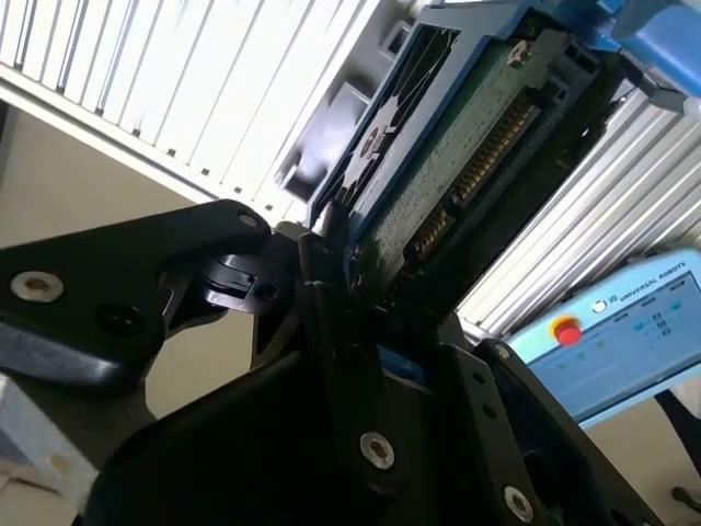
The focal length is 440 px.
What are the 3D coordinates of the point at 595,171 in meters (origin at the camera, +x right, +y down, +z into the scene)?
(0.270, -0.097, 0.470)

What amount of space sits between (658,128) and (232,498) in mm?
539

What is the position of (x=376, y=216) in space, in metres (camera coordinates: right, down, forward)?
(0.008, -0.013, 0.129)

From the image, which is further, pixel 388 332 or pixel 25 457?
pixel 388 332

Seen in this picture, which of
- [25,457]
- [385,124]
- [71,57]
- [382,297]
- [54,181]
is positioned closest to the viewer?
[25,457]

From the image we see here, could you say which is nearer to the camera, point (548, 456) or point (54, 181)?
point (548, 456)

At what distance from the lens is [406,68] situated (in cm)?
16.1

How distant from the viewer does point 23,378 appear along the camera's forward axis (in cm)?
6.2

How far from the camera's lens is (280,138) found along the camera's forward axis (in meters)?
0.464

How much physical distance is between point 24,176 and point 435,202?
5.445 ft

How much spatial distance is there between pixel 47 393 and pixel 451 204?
8.4 cm

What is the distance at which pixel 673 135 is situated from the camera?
0.448 meters

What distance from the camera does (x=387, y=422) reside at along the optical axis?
7.3cm

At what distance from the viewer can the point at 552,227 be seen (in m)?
0.506

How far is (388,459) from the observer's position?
67mm

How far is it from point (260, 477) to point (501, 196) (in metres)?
0.074

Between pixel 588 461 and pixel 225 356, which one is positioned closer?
pixel 588 461

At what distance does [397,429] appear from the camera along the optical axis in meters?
0.073

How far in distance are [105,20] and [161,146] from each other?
125mm

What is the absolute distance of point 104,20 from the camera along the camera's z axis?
1.349 ft

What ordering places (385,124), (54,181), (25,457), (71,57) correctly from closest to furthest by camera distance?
(25,457)
(385,124)
(71,57)
(54,181)

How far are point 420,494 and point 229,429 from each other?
3.3cm

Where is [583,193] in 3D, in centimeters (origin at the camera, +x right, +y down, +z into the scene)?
(26.3, -7.5, 48.3)
